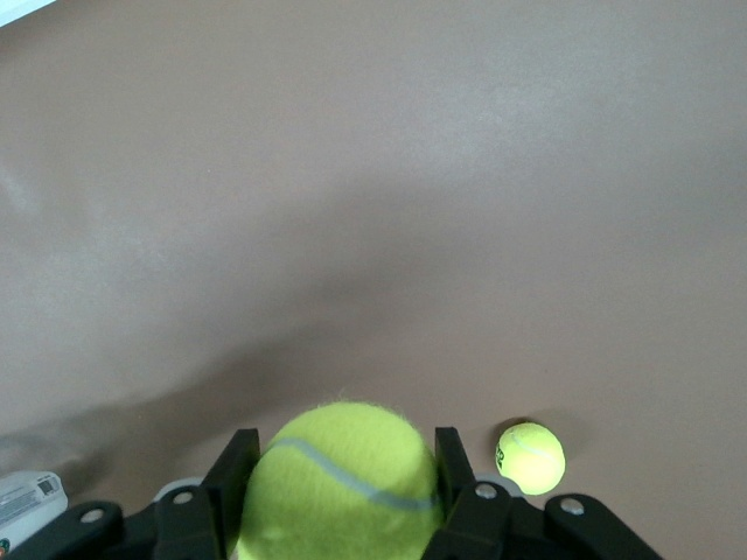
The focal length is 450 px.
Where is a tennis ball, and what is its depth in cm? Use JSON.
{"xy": [341, 487], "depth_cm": 12.0}
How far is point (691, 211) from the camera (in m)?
0.42
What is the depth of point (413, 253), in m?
0.45
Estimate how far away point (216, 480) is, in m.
0.12
